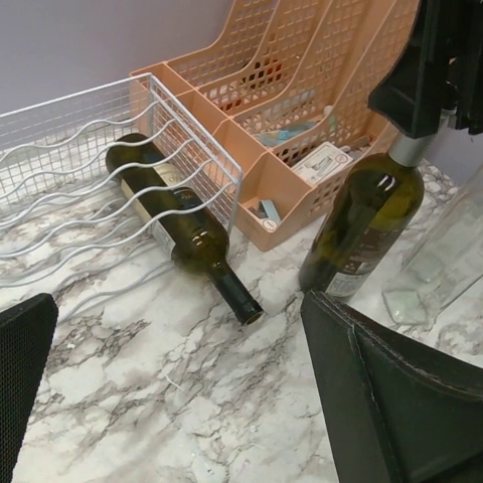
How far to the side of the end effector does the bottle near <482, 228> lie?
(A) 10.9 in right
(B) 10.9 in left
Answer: A
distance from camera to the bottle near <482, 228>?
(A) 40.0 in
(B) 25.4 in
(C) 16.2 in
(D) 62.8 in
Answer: C
